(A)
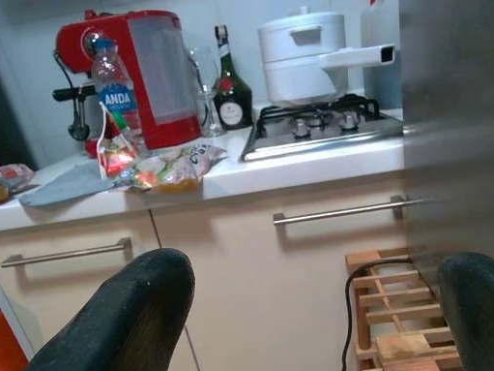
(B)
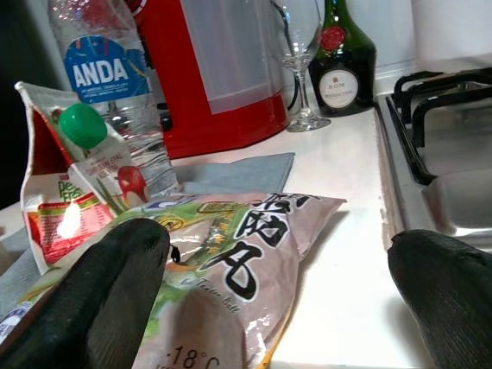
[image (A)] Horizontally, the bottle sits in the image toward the left.
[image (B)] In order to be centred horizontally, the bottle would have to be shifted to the left.
